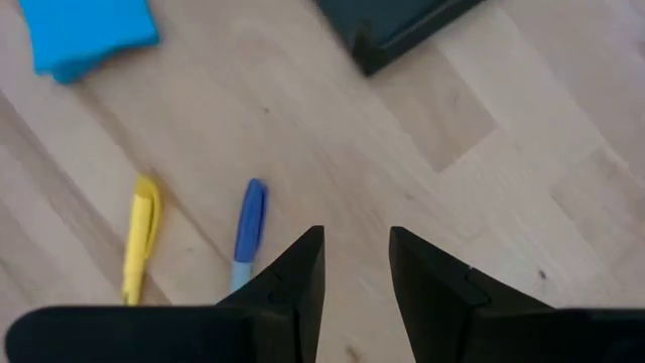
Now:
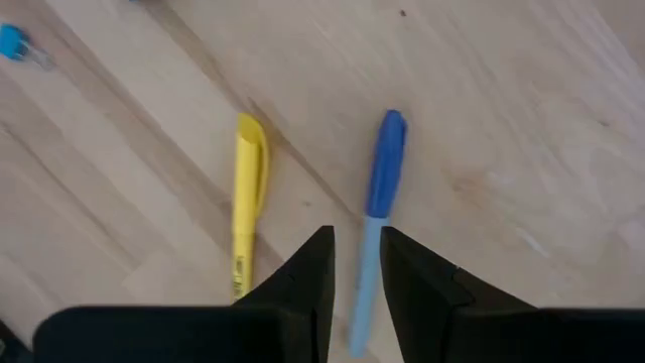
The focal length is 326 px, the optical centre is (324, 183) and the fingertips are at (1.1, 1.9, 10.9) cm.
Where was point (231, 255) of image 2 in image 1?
[120, 291]
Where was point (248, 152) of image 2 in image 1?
[141, 205]
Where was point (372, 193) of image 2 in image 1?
[238, 243]
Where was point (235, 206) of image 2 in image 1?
[128, 249]
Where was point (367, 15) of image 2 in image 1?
[241, 110]
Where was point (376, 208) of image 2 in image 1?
[240, 255]
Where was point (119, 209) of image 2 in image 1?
[27, 250]
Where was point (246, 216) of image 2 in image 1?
[137, 258]
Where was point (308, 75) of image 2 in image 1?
[196, 148]
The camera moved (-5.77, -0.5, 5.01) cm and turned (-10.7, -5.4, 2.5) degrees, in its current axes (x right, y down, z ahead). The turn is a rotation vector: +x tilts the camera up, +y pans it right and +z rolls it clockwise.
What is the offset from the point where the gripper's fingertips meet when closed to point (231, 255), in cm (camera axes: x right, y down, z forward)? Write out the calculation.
In image 1: (120, 291)
Lens distortion: small
With the camera's turn undone = (120, 291) rotated by (10.7, 5.4, -2.5) degrees = (171, 230)
Disparity in x = 171 - 231 = -60 px
Pixels from centre = 171 - 324 = -153 px
Depth = (focal length · move right - pixels from centre · move ahead) / disparity = (326 · (-5.77) - (-153) · 5.01) / (-60) = (-1881.02 - (-766.53)) / (-60) = -1114.49 / (-60) = 18.6 cm
Right of the camera = (x - centre x) · depth / focal length = (231 - 324) · 18.6 / 326 = -5.3 cm
Down from the camera = (y - centre y) · depth / focal length = (255 - 183) · 18.6 / 326 = 4.1 cm
From the fingertips = (right, down, depth) - fingertips = (-5.3, 4.1, 18.6) - (1.1, 1.9, 10.9) = (-6.4, 2.2, 7.7) cm
Would closing now pinch that exact spot? no
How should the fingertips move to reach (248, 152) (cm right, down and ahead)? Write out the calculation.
In image 1: (141, 205)
Lens distortion: small
With the camera's turn undone = (141, 205) rotated by (10.7, 5.4, -2.5) degrees = (179, 151)
Disparity in x = 179 - 248 = -69 px
Pixels from centre = 179 - 324 = -145 px
Depth = (focal length · move right - pixels from centre · move ahead) / disparity = (326 · (-5.77) - (-145) · 5.01) / (-69) = (-1881.02 - (-726.45)) / (-69) = -1154.57 / (-69) = 16.7 cm
Right of the camera = (x - centre x) · depth / focal length = (248 - 324) · 16.7 / 326 = -3.9 cm
Down from the camera = (y - centre y) · depth / focal length = (152 - 183) · 16.7 / 326 = -1.6 cm
From the fingertips = (right, down, depth) - fingertips = (-3.9, -1.6, 16.7) - (1.1, 1.9, 10.9) = (-5.0, -3.5, 5.8) cm
Would closing now pinch that exact spot? no
